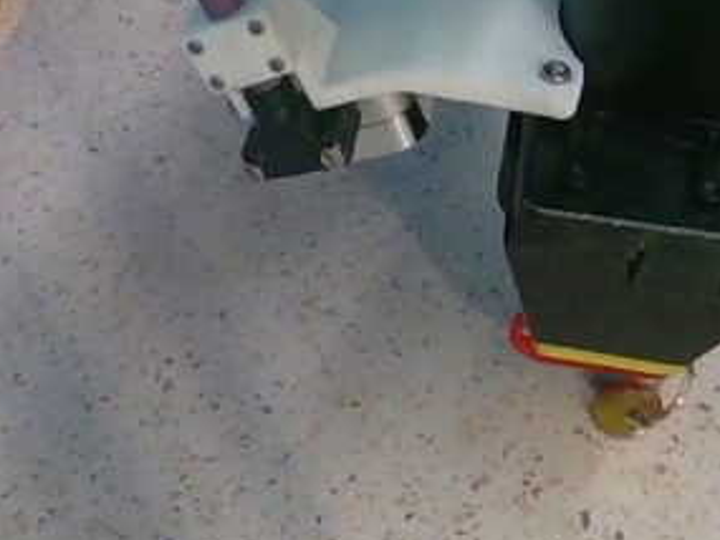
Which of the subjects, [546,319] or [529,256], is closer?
[529,256]

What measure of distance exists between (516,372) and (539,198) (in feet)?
0.40

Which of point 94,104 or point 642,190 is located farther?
point 94,104

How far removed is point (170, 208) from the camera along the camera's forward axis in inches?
14.31

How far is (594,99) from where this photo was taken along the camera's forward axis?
7.85 inches

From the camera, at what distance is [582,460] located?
27.7 cm

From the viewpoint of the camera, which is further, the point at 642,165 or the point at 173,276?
the point at 173,276

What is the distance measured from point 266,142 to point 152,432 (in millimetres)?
123

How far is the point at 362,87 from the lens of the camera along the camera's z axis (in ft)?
0.66

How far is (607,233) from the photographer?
18.5 cm

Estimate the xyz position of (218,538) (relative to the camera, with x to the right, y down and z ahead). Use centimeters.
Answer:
(-4.0, 7.6, 27.1)

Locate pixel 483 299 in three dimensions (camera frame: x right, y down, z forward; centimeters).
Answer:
(3.7, 1.0, 31.9)

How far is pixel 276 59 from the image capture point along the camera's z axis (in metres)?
0.20

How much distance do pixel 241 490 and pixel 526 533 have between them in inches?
3.13

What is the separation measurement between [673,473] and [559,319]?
69 mm

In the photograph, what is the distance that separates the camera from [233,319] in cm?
32.4

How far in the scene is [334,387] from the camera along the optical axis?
0.30m

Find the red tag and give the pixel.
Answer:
[526, 339]
